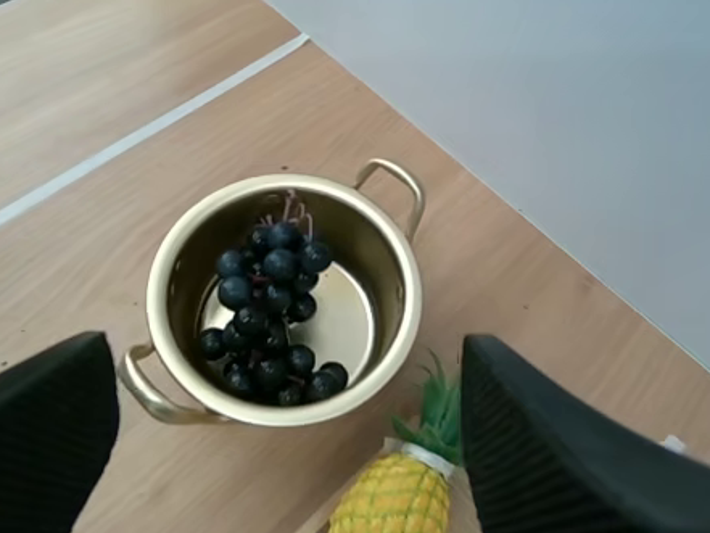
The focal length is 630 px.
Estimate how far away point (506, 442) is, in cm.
9.0
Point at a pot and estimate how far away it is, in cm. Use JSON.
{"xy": [367, 295], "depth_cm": 44.7}
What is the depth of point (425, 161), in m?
0.531
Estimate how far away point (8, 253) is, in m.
0.453
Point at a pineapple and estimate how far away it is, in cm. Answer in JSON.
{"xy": [390, 522], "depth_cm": 31.5}
